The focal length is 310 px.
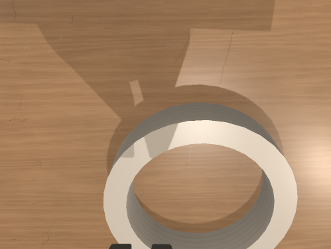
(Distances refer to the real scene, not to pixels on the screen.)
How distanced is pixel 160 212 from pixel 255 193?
0.06 m

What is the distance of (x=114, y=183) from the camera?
0.496ft

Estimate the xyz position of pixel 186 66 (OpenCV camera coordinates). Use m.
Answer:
(0.010, -0.029, 0.151)

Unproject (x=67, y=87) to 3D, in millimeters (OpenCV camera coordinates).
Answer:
(-50, -18, 158)

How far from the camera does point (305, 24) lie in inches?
5.57

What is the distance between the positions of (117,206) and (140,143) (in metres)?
0.04

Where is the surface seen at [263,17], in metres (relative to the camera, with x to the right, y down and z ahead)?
(0.045, -0.049, 0.141)

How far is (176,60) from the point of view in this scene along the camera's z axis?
0.15m

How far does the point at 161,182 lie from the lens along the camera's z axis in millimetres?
179

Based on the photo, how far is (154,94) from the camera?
0.16 metres

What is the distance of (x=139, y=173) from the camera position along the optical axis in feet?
0.58

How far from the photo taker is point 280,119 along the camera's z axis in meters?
0.16

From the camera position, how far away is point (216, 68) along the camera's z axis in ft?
0.50

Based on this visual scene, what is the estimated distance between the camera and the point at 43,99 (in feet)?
0.53

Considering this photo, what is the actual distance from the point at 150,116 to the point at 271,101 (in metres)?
0.06
